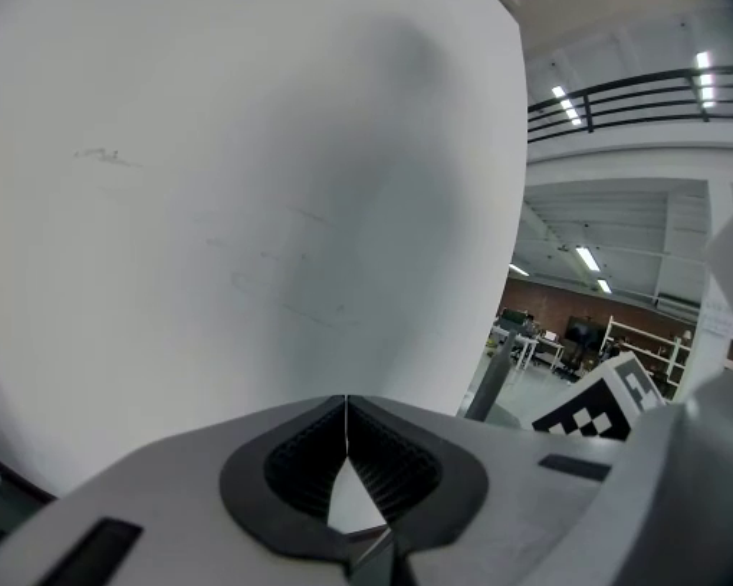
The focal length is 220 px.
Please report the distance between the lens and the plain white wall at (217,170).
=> Maybe 20.9 cm.
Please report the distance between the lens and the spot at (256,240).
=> Maybe 25.2 cm.
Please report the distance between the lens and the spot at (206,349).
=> Maybe 24.8 cm.
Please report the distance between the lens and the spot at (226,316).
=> Maybe 25.3 cm.
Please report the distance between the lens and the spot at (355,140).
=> Maybe 27.2 cm.
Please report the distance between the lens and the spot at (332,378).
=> Maybe 34.2 cm.
